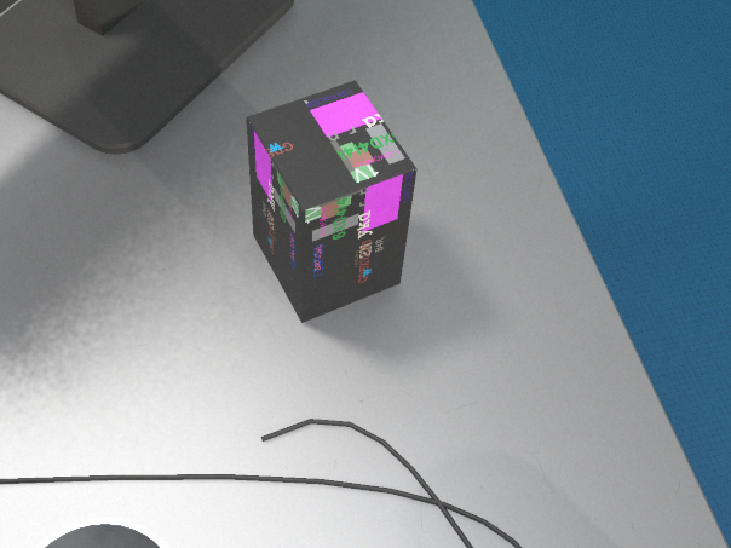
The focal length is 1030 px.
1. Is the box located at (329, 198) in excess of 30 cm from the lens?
yes
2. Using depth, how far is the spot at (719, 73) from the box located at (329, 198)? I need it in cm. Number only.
162.9
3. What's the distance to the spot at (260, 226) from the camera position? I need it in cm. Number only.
64.6
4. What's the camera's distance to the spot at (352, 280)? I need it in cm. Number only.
62.7
